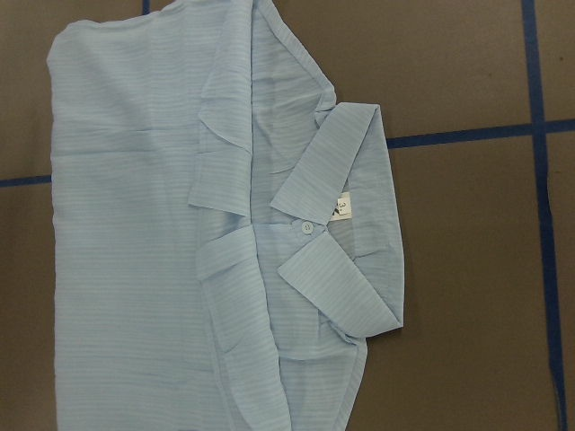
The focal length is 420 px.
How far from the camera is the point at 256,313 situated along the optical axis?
40.3 centimetres

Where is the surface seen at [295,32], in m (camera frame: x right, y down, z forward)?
(0.007, -0.185, 0.424)

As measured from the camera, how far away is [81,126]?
1.651 feet

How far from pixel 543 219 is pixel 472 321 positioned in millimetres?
101

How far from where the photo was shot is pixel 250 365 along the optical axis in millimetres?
399

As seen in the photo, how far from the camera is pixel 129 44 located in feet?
1.614

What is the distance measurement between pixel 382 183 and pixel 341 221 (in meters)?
0.051

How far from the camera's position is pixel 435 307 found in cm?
35.6

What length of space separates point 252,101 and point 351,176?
0.135 meters

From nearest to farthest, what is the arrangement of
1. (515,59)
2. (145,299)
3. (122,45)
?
1. (515,59)
2. (145,299)
3. (122,45)

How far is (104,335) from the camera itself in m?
0.454

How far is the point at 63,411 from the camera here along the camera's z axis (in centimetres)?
45.3

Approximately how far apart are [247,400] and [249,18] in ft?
1.279

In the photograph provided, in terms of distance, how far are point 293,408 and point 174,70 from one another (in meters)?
0.376

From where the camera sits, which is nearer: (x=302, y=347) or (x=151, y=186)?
(x=302, y=347)

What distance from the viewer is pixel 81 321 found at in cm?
46.6

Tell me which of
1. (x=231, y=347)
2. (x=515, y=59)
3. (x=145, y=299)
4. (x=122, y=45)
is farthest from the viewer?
(x=122, y=45)

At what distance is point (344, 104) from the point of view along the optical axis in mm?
395

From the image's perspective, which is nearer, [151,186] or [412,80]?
[412,80]

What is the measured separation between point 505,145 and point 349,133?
13.4 cm

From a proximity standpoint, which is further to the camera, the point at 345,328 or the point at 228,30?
the point at 228,30

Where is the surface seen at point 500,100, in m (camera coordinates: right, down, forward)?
(0.182, -0.098, 0.356)

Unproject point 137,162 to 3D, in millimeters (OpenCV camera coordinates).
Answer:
(-170, -58, 470)
